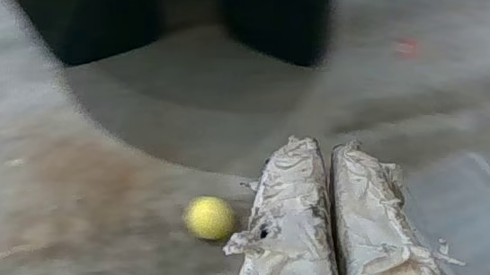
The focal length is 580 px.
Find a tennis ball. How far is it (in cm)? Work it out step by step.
Location: (209, 217)
Edges: (184, 218), (235, 218)
Apparent size = 235 - 184 = 51 px
Physical size ≈ 7.8 cm
Distance = focal length · physical size / apparent size = 580 · 7.8 / 51 = 88.7 cm
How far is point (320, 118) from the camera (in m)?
1.07
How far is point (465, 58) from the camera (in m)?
1.14
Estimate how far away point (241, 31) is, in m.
1.20
